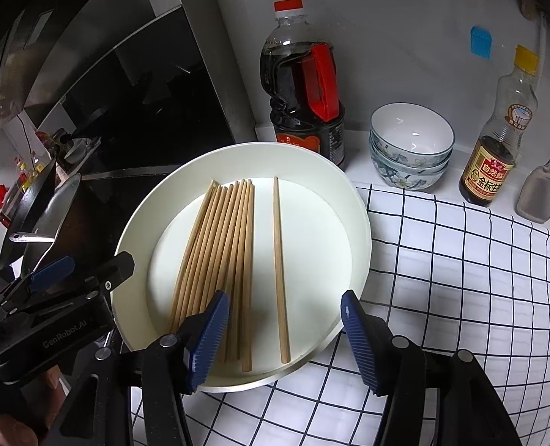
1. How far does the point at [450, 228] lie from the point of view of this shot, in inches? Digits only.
9.5
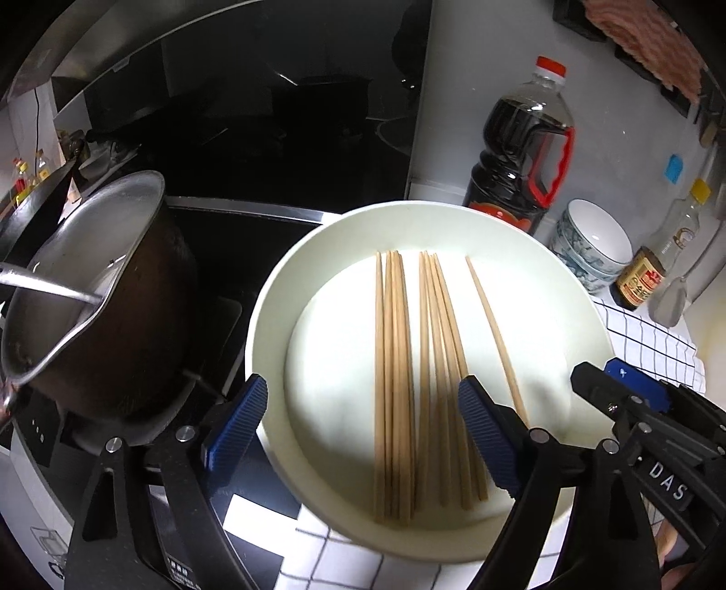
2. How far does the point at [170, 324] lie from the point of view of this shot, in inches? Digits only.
5.8
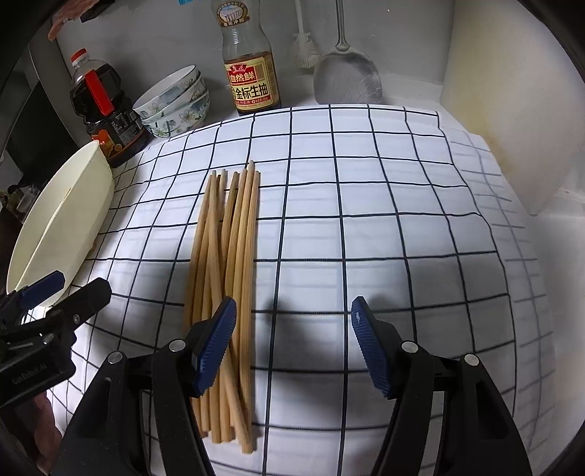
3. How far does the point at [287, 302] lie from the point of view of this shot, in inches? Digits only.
5.9
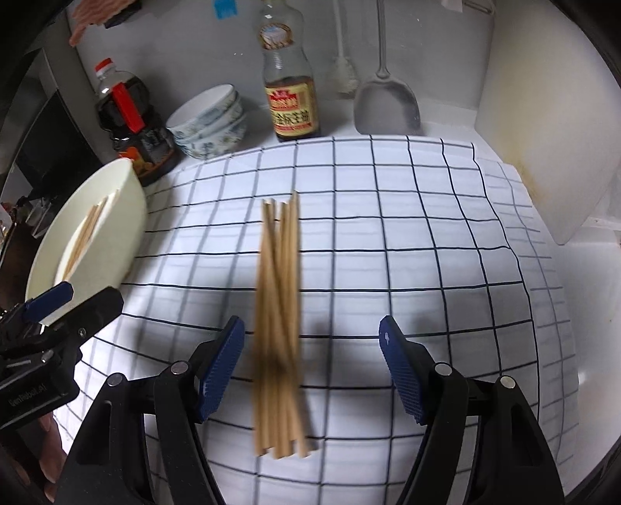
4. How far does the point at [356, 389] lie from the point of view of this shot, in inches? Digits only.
6.0
